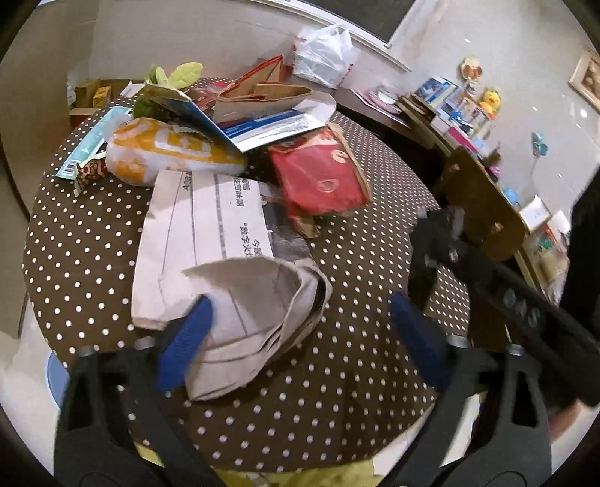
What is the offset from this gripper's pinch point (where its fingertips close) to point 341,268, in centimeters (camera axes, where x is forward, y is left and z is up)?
(5.7, -3.3, 0.4)

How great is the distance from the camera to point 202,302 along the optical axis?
97mm

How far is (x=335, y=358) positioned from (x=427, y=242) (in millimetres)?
96

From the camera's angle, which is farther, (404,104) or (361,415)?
(404,104)

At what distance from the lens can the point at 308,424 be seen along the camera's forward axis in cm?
10.1

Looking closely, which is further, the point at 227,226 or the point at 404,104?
the point at 404,104

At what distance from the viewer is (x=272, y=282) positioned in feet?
0.410

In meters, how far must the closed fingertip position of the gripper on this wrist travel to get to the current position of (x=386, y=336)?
0.089

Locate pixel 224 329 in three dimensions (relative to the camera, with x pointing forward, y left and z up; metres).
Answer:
(0.112, 0.041, -0.053)

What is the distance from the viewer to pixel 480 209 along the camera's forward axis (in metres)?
0.550

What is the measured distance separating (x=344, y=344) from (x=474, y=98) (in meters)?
1.809

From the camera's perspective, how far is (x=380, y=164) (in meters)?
0.365

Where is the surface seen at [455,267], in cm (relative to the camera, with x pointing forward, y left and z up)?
(10.3, -8.2, -1.9)

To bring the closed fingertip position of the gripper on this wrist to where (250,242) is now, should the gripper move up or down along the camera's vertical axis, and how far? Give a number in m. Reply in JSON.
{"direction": "up", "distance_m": 0.028}

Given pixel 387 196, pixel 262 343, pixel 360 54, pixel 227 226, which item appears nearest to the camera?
pixel 262 343

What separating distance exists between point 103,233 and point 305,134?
185 mm

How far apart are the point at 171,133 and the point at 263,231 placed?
0.318 feet

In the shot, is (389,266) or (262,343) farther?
(389,266)

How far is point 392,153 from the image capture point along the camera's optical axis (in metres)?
0.436

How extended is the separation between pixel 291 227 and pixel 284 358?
0.312 feet

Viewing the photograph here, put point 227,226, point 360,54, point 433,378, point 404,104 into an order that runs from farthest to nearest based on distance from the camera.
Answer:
point 404,104 → point 360,54 → point 227,226 → point 433,378

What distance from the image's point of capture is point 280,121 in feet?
0.617

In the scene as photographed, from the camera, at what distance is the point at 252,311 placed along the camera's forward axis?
12.2 cm

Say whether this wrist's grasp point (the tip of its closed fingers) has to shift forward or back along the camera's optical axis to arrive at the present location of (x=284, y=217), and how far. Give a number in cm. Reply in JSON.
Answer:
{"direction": "forward", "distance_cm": 4.7}

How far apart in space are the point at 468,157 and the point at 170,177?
2.680 feet

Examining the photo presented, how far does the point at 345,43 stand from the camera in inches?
28.70

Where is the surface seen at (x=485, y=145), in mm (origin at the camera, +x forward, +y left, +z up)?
(1165, -1293, 609)
